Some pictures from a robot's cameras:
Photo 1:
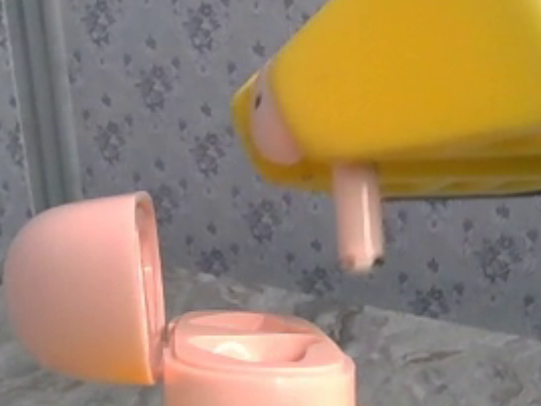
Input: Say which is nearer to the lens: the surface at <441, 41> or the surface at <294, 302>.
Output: The surface at <441, 41>.
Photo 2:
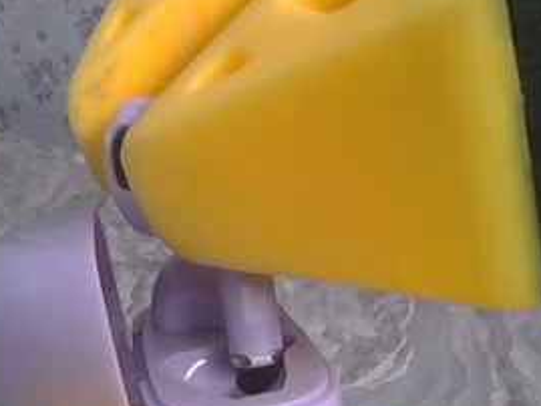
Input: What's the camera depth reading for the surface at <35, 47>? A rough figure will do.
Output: About 77 centimeters.
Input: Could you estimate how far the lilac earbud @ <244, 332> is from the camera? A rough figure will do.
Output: About 8 centimeters.
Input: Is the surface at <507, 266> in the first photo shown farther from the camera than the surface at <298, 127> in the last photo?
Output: Yes.
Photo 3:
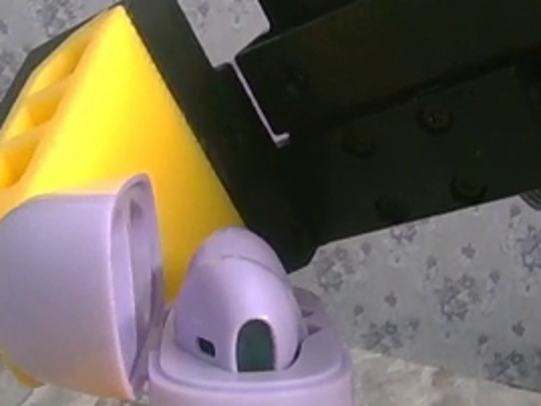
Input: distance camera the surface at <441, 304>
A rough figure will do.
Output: About 73 centimeters.
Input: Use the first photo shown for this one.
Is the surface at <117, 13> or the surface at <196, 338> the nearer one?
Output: The surface at <196, 338>.
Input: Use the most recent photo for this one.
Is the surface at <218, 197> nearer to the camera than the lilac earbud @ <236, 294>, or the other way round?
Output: The lilac earbud @ <236, 294>.
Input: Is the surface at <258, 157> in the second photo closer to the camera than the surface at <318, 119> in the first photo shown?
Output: Yes.
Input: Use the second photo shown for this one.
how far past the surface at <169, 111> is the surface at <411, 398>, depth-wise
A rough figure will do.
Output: About 43 centimeters.
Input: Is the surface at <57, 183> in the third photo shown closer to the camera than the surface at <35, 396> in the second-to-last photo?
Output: No.
